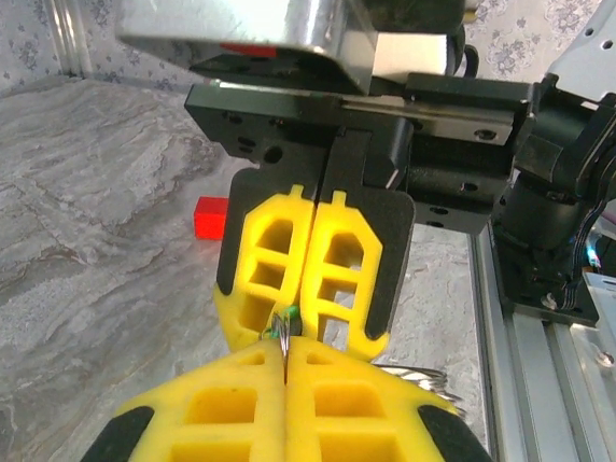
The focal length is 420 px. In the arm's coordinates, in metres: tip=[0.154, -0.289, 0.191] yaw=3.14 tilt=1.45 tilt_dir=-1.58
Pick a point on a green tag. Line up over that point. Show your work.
Green tag: pixel (291, 312)
Spot straight below the gripper: below the picture
Offset right in the picture: about 0.002 m
Offset up in the picture: about 0.023 m
Picture right, in the arm's axes = (cos(yaw), sin(yaw)) = (cos(3.14), sin(3.14)) = (-1.000, 0.002)
Picture up, in the arm's axes = (-sin(yaw), cos(yaw)) = (-0.002, -1.000)
Move = offset right * picture right + offset up * picture up = 0.002 * (-1.000, 0.002) + 0.023 * (-0.002, -1.000) = (-0.002, -0.023) m
Target = tip + move = (0.154, -0.289) + (-0.002, -0.023) = (0.152, -0.312) m
Length of the move = sqrt((-0.002)^2 + (-0.023)^2) = 0.023 m
Lined up to begin with (within 0.02 m)? 0.023 >= 0.02, so no
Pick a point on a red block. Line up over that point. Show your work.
Red block: pixel (209, 218)
Spot straight below the gripper: below the picture
Offset right in the picture: about -0.061 m
Offset up in the picture: about 0.257 m
Picture right, in the arm's axes = (cos(yaw), sin(yaw)) = (cos(3.14), sin(3.14)) = (-1.000, 0.002)
Picture up, in the arm's axes = (-sin(yaw), cos(yaw)) = (-0.002, -1.000)
Move = offset right * picture right + offset up * picture up = -0.061 * (-1.000, 0.002) + 0.257 * (-0.002, -1.000) = (0.060, -0.257) m
Target = tip + move = (0.154, -0.289) + (0.060, -0.257) = (0.214, -0.546) m
Length of the move = sqrt(0.060^2 + (-0.257)^2) = 0.264 m
Lined up to begin with (within 0.02 m)? 0.264 >= 0.02, so no
